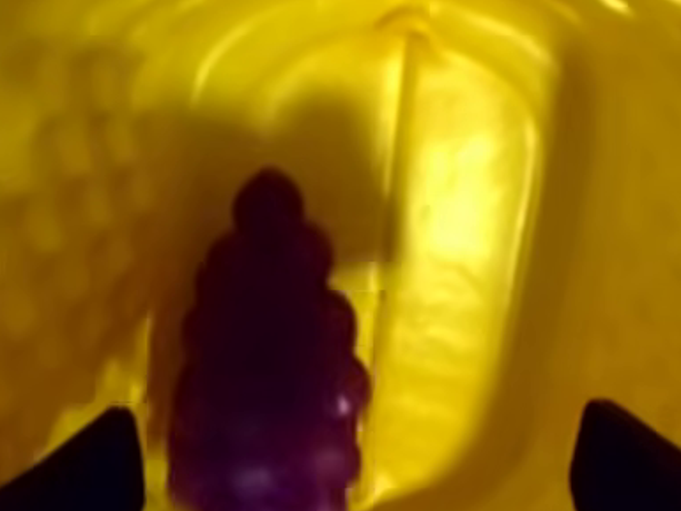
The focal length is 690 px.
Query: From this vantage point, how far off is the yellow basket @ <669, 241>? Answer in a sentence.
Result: The camera is 183 mm from the yellow basket @ <669, 241>.
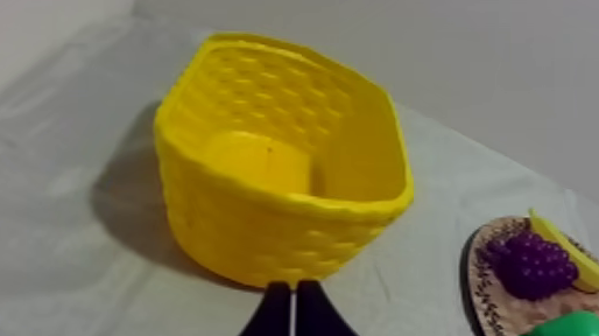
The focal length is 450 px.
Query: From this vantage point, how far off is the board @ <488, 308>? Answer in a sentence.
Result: The camera is 390 mm from the board @ <488, 308>.
